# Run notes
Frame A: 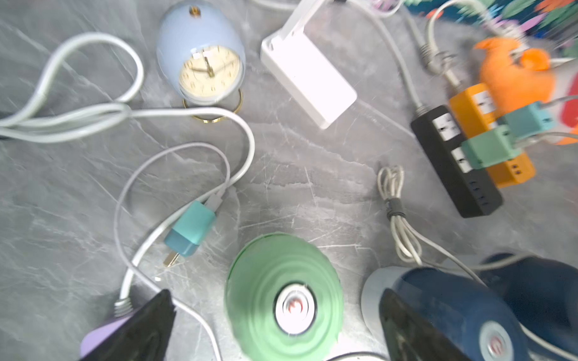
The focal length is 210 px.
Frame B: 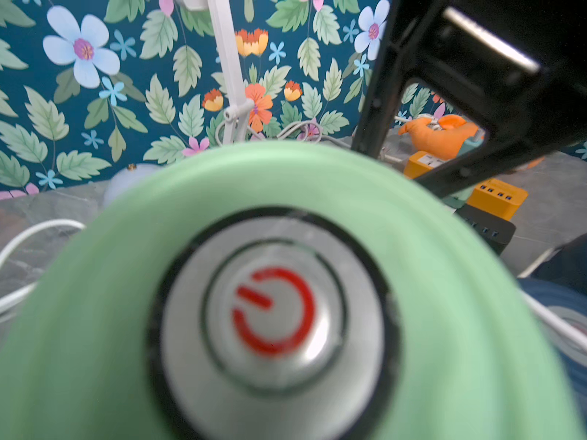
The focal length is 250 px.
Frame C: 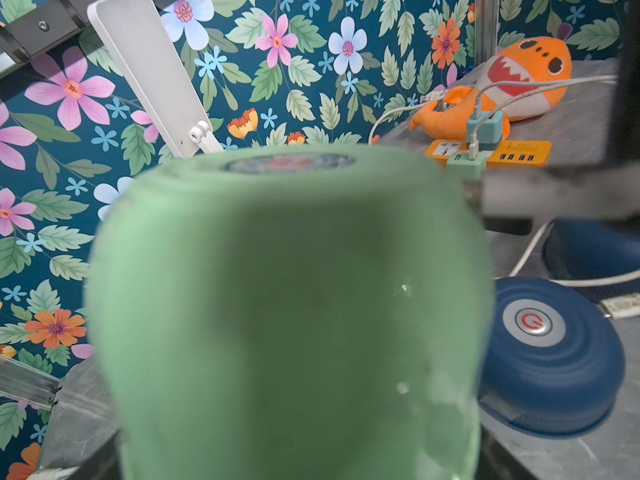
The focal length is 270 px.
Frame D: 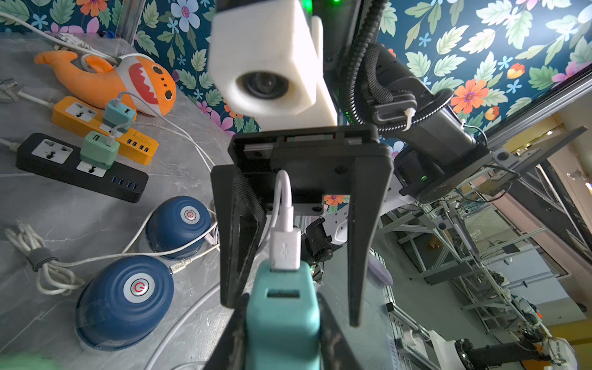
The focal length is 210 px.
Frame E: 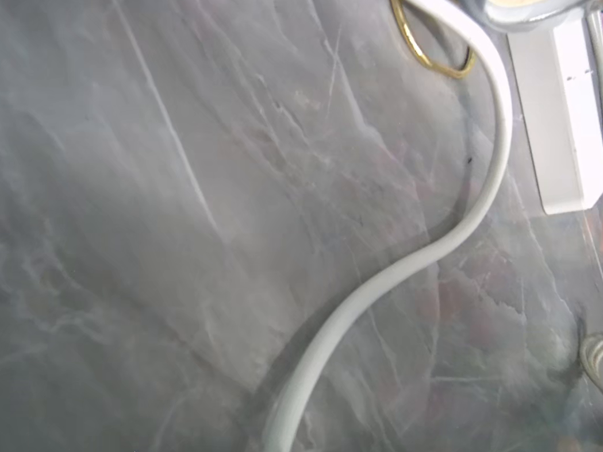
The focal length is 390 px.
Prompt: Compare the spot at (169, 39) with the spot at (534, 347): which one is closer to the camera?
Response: spot at (169, 39)

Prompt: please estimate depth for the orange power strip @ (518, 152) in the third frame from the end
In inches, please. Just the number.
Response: 15.6

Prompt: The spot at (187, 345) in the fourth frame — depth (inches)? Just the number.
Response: 12.7

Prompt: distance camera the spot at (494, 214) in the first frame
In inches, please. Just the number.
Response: 13.6

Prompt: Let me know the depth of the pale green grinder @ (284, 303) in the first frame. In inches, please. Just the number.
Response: 5.2

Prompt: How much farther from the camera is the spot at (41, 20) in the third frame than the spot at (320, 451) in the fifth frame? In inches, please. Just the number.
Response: 8.0

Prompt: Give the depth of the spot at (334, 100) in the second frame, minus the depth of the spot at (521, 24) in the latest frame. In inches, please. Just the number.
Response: 12.5

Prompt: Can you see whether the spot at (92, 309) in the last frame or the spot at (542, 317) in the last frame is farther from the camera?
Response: spot at (542, 317) in the last frame

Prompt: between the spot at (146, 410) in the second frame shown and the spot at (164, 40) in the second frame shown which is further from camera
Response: spot at (164, 40) in the second frame shown

